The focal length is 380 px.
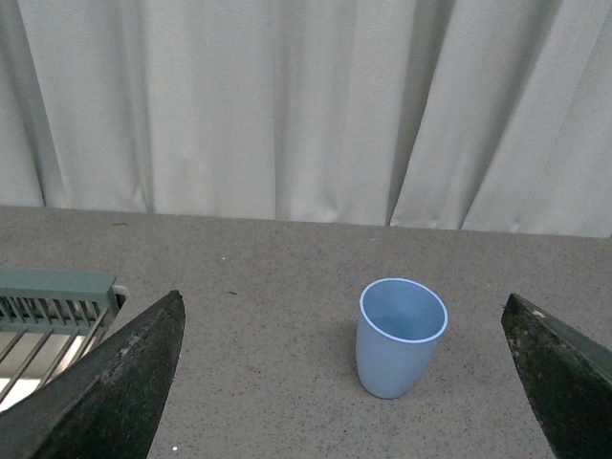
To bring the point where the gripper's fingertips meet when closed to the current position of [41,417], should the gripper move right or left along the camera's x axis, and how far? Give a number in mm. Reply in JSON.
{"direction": "left", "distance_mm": 50}

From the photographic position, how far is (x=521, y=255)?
0.612 metres

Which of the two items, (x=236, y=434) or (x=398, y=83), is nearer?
(x=236, y=434)

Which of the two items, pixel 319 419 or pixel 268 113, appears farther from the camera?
pixel 268 113

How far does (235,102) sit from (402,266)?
1.111ft

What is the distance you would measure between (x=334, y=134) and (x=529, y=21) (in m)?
0.288

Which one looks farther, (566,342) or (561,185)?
(561,185)

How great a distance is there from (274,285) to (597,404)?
45.5 cm

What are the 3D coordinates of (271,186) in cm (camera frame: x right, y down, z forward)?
(-5.6, -7.8, 61.8)

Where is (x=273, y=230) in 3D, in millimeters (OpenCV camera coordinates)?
(-53, -7, 620)

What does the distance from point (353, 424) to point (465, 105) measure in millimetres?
445

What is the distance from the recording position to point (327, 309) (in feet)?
1.581

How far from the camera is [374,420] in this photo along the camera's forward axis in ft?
1.198

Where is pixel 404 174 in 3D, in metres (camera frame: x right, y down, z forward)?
(0.159, -0.098, 0.613)

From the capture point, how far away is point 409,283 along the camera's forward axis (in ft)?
1.222

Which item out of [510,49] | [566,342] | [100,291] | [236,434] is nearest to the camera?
[566,342]

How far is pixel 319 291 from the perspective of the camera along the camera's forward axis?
51.0 centimetres

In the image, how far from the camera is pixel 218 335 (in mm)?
438

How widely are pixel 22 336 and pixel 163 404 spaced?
51.2cm

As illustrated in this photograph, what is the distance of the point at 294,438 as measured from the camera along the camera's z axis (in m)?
0.345

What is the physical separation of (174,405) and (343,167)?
1.316ft

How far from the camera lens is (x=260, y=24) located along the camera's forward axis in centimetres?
48.7

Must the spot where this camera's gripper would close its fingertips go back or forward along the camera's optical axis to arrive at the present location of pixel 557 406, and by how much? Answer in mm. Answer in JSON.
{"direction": "back", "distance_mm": 21}

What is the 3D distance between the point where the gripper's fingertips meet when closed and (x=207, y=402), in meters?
0.319

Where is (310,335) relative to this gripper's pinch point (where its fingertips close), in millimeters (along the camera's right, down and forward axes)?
(-4, 95, 344)

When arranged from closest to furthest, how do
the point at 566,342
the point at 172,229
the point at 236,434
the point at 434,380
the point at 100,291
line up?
1. the point at 566,342
2. the point at 236,434
3. the point at 434,380
4. the point at 100,291
5. the point at 172,229

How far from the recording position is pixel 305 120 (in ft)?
1.847
